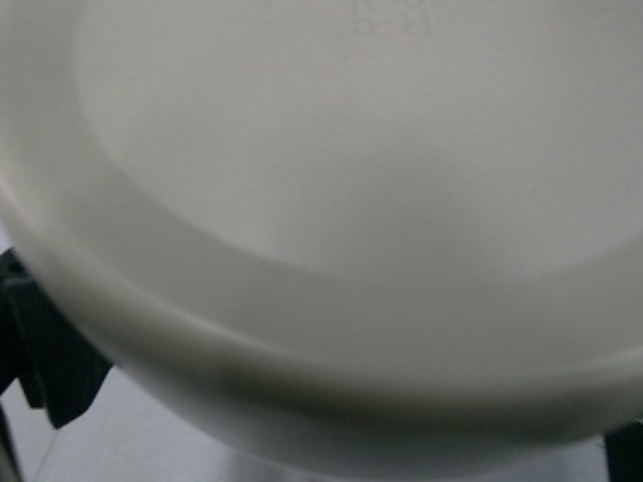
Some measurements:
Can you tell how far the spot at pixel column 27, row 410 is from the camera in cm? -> Looks like 15.9 cm.
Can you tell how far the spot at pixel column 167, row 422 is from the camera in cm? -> Looks like 16.1 cm.
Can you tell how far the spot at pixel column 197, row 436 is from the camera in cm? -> Looks like 16.0 cm.
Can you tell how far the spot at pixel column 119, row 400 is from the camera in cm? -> Looks like 16.3 cm.
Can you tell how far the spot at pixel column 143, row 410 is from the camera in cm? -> Looks like 16.2 cm.
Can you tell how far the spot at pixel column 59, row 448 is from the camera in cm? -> Looks like 15.4 cm.
